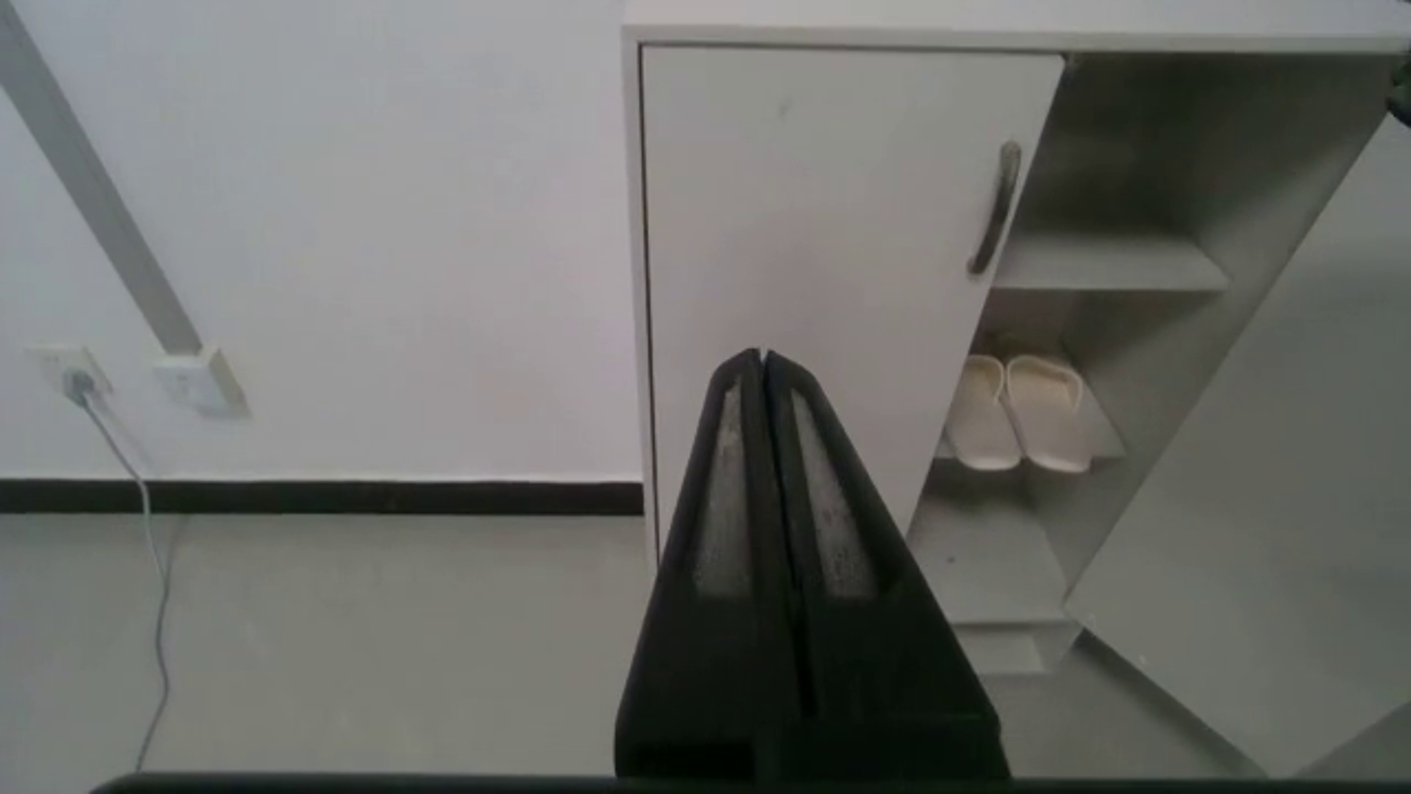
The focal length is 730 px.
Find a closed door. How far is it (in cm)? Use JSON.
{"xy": [838, 199], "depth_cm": 43.4}
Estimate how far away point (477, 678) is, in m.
0.865
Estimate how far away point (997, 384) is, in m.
0.739
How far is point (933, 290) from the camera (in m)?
0.480
